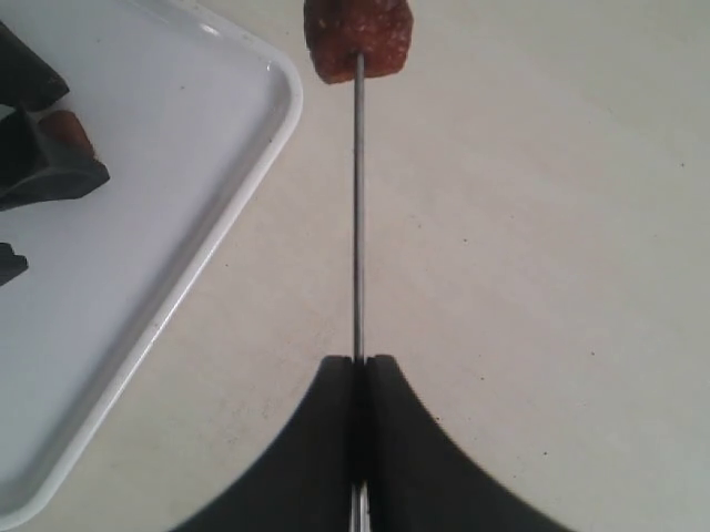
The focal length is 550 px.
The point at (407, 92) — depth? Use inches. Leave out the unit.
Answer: 10.8
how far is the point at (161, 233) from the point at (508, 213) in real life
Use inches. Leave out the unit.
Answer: 6.6
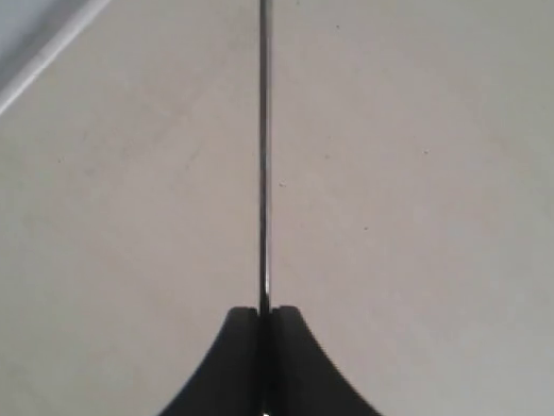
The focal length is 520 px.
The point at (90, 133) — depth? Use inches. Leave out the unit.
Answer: 9.8
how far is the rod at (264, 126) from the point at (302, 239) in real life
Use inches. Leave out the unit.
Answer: 2.4
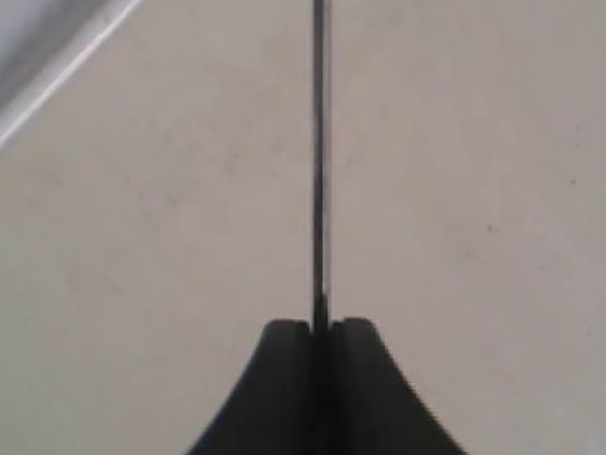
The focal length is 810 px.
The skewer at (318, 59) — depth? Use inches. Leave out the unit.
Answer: 9.3
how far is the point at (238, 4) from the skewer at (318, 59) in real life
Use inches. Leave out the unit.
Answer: 1.1
